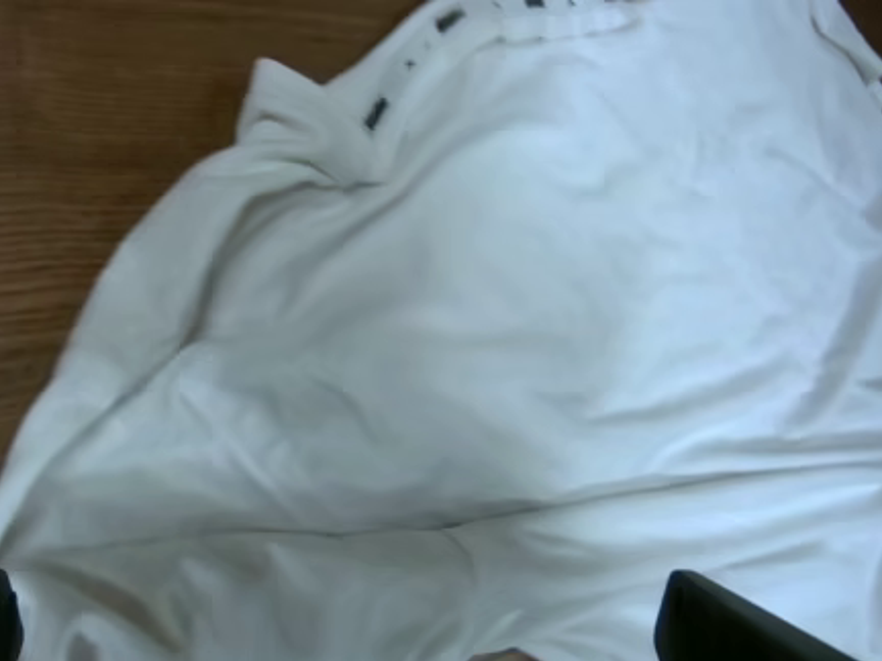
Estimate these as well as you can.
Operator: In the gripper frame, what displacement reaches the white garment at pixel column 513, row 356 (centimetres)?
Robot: Right: 7.1 cm, then down: 4.6 cm, then forward: 18.3 cm.
